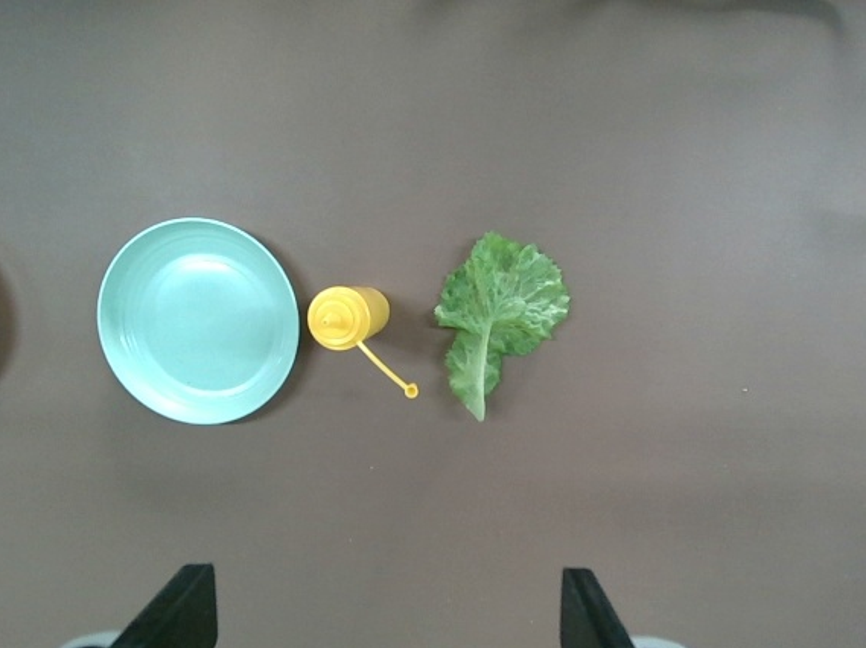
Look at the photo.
(1) Say how the jaws should travel, in their own frame, to arrive at the yellow squeeze bottle.
Solution: 50 millimetres left; 66 millimetres up; 278 millimetres forward
(2) left or right for the green lettuce leaf
Solution: right
(3) find the forward offset of the green lettuce leaf from the fingertips along the approach axis
Solution: approx. 401 millimetres
